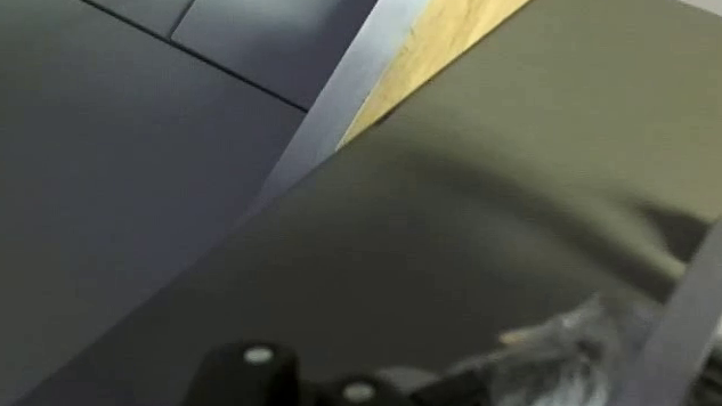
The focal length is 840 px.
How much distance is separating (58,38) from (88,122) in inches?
2.73

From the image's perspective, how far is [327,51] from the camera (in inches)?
19.84

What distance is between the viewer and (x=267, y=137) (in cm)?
49.5

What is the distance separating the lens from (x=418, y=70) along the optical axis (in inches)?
19.94

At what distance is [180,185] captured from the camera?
1.640ft

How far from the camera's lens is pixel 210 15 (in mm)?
538

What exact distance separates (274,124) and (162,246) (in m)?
0.095

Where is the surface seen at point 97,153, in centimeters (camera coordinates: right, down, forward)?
(-15.8, -2.9, 52.5)

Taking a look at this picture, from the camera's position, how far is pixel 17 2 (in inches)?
23.08

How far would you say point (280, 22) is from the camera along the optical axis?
0.521 m

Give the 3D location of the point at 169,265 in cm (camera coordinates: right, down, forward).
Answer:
(-10.7, 3.6, 48.2)

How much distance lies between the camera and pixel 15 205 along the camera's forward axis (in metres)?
0.527

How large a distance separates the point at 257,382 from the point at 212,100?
16.26 inches

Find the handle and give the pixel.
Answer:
(679, 351)

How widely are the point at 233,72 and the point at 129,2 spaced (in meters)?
0.095
